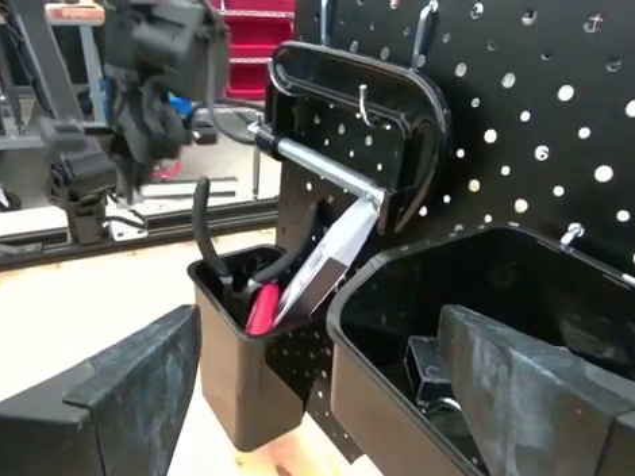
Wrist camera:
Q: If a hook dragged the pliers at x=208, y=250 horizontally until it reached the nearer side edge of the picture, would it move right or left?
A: left
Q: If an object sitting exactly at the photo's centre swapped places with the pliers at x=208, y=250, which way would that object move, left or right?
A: left
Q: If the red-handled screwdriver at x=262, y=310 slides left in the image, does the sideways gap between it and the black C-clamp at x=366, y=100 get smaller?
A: no
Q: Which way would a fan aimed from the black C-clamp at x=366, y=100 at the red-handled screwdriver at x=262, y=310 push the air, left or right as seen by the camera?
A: left
